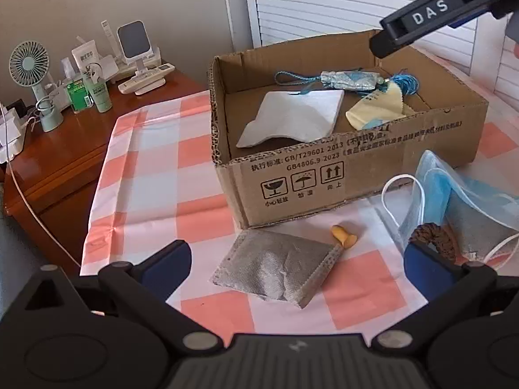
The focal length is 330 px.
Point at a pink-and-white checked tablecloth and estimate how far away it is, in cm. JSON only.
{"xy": [159, 178], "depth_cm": 35.1}
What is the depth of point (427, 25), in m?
0.168
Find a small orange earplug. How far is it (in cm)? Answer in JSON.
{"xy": [344, 237], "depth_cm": 26.3}
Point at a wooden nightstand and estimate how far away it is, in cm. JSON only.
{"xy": [75, 138], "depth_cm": 55.2}
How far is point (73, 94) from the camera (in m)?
0.602
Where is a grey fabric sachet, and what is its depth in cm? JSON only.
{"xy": [277, 269], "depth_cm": 23.4}
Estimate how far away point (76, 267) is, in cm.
55.2
